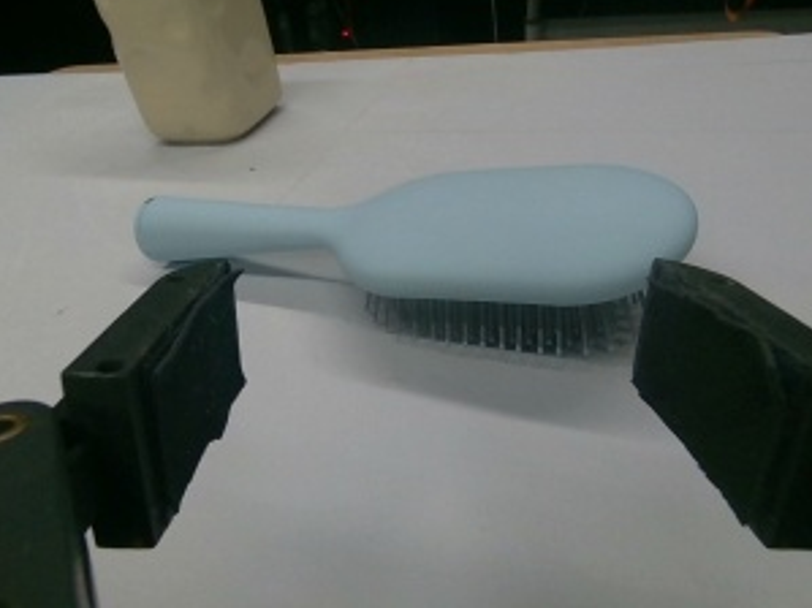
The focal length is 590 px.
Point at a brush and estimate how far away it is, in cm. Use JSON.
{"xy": [498, 259], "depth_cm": 18.0}
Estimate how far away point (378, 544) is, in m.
0.15
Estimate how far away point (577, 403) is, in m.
0.18
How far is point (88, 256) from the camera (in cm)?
29.4
